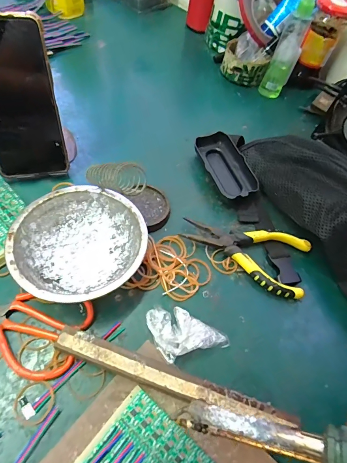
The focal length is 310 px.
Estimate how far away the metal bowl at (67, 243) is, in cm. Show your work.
Edge pixels: (5, 243), (147, 243)
Real span ≈ 14.6 cm
Span in pixels = 147 - 5 = 142 px
Depth = focal length × real span / span in pixels = 310 × 14.6 / 142 = 31.9 cm
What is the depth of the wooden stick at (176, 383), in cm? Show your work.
Edge pixels: (58, 334), (297, 427)
Real span ≈ 21.7 cm
Span in pixels = √((297 - 58)² + (427 - 334)²) = 256 px
Depth = focal length × real span / span in pixels = 310 × 21.7 / 256 = 26.3 cm
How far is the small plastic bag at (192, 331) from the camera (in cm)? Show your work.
Edge pixels: (152, 336), (227, 337)
Real span ≈ 7.2 cm
Span in pixels = √((227 - 152)² + (337 - 336)²) = 75 px
Depth = focal length × real span / span in pixels = 310 × 7.2 / 75 = 29.8 cm
